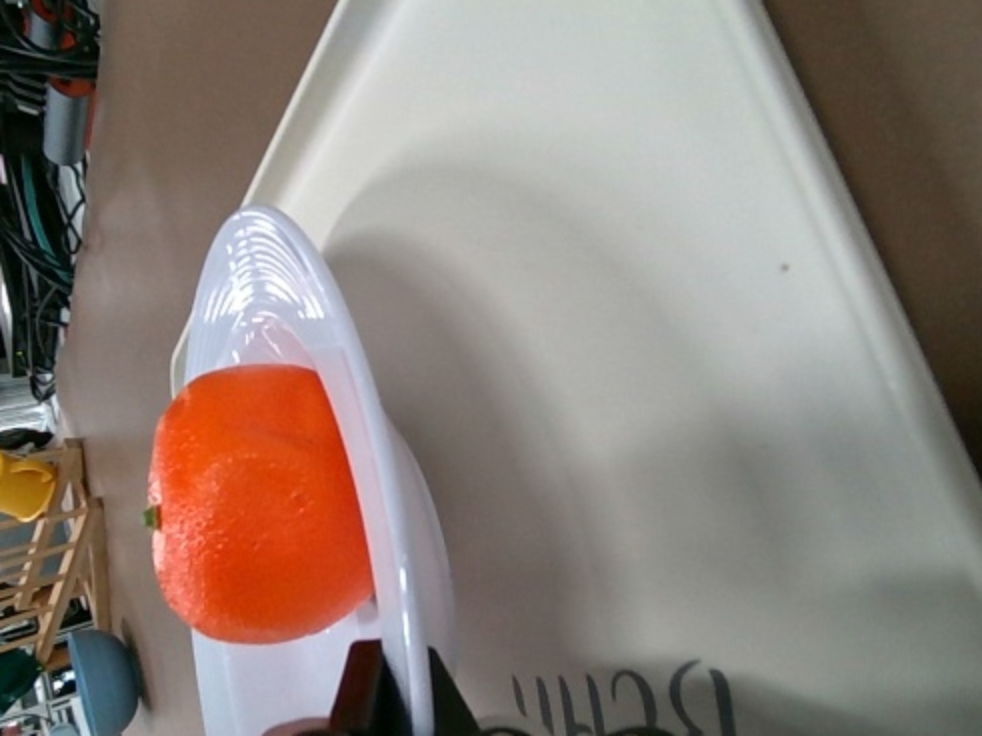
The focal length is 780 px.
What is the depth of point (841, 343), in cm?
11.7
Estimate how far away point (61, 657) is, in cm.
103.4
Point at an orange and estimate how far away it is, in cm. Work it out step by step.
Position in the image: (255, 517)
Edges: (223, 371), (277, 641)
Span in pixels = √((277 - 223)² + (641 - 371)²) = 275 px
Physical span ≈ 7.0 cm
Distance from the camera = focal length · physical span / span in pixels = 780 · 7.0 / 275 = 19.9 cm
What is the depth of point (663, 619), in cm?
15.9
